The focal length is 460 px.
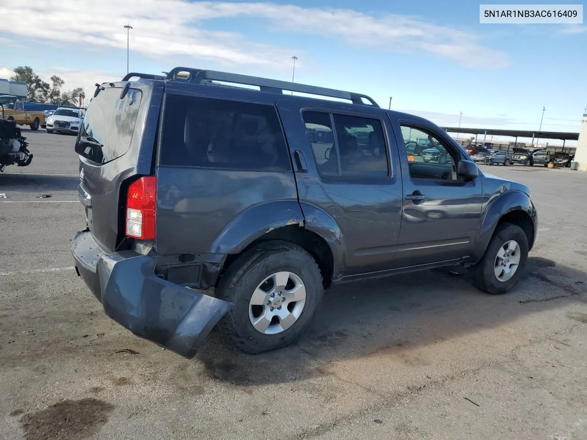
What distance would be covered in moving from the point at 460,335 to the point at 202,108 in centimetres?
294

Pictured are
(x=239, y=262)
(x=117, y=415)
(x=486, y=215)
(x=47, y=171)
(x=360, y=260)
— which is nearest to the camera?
(x=117, y=415)

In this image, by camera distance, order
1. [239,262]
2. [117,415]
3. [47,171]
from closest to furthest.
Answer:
[117,415], [239,262], [47,171]

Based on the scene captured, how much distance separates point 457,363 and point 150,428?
7.60ft

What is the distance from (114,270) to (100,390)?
2.53 ft

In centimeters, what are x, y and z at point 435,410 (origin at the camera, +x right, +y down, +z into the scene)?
(91, 122, 295)

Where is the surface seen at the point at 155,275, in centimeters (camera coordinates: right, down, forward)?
(-89, 36, 298)

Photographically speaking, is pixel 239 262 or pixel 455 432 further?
pixel 239 262

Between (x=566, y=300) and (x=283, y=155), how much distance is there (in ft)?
12.8

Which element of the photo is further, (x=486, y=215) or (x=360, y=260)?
(x=486, y=215)

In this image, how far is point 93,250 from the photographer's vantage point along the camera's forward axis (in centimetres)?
341

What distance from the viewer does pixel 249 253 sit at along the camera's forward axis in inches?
133

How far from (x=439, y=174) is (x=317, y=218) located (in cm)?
191

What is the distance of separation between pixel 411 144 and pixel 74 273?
371cm

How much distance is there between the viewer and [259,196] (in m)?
3.33

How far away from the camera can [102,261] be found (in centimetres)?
299

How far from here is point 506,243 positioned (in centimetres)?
522

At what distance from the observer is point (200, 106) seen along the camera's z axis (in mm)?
3180

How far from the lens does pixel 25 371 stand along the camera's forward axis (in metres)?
3.07

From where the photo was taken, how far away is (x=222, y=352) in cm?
352

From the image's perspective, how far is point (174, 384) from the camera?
3.05 metres

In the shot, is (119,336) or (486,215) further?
(486,215)

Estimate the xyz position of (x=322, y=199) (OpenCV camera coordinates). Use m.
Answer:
(0.23, -0.16, 3.65)
